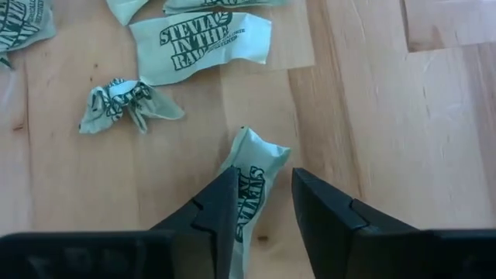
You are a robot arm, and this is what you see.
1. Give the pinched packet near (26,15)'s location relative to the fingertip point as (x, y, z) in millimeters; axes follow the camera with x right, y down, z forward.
-104, -70, -3
